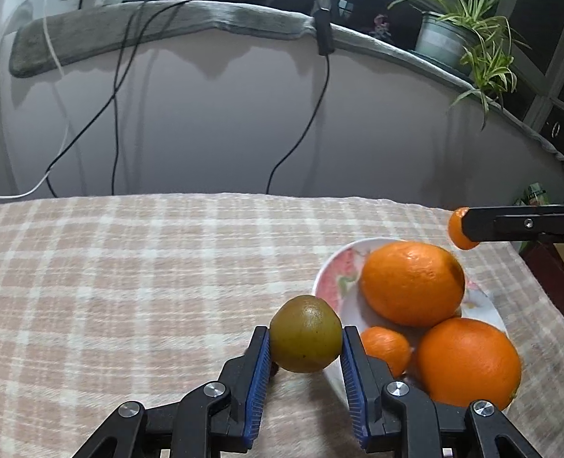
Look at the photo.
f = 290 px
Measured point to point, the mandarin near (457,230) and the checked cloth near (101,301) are 23.2 cm apart.
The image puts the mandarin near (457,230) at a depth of 13.9 cm.
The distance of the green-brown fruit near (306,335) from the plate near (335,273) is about 10.0 cm.
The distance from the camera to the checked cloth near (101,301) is 16.9 cm.
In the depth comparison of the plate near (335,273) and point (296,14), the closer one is the plate near (335,273).
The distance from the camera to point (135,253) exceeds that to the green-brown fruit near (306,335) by 10.5 cm.
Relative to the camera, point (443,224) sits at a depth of 35.0 cm.
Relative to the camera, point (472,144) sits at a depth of 49.0 cm.
